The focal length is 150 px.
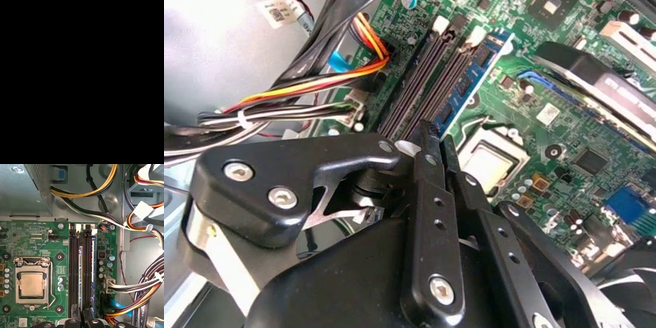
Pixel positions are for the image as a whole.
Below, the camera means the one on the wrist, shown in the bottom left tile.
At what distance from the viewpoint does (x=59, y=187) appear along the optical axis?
22.6 centimetres

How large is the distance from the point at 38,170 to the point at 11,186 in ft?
0.085

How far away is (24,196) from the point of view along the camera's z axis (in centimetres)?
13.1

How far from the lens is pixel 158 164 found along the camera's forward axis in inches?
6.23

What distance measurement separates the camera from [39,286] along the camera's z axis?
0.206 m

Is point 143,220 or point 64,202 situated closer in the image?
point 143,220

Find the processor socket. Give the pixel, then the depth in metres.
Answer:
[32,284], 0.204 metres

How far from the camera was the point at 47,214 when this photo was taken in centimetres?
21.0

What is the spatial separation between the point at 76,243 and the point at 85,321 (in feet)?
0.387

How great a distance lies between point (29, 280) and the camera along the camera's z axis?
0.204 m

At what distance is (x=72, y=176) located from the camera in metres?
0.228

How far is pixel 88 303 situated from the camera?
20.6 centimetres

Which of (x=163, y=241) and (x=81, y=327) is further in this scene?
(x=163, y=241)

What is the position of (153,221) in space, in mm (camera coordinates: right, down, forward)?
(73, -25, 161)

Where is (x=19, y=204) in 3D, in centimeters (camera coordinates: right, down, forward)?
(-6.7, -4.4, 15.7)

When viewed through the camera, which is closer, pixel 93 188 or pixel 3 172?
pixel 3 172

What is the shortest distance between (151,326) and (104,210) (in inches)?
6.51

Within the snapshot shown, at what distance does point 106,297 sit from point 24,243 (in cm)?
13.5
